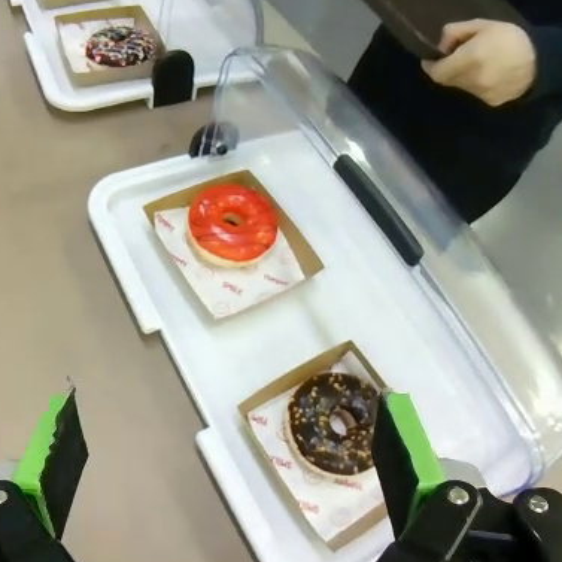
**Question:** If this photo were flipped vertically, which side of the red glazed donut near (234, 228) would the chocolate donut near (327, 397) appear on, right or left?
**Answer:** right

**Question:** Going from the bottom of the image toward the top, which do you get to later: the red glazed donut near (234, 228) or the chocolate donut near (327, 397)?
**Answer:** the red glazed donut

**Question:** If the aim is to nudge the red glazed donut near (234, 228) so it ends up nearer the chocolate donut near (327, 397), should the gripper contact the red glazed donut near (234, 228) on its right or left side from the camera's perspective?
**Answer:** left

